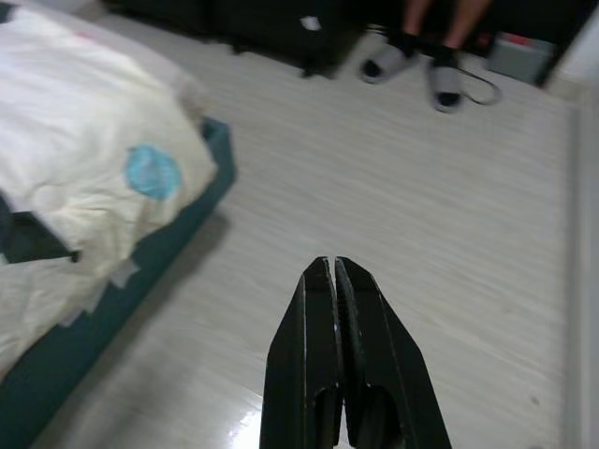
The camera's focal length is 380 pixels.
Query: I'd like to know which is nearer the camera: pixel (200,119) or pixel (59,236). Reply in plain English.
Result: Looking at pixel (200,119) and pixel (59,236), what sits nearer the lens is pixel (59,236).
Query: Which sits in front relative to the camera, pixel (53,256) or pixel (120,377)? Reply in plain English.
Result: Of pixel (120,377) and pixel (53,256), the one nearer the lens is pixel (53,256).
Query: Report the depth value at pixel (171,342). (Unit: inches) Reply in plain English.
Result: In this image, the depth of pixel (171,342) is roughly 32.1 in.
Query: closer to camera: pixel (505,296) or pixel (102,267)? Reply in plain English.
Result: Between pixel (505,296) and pixel (102,267), the one more in the foreground is pixel (102,267).
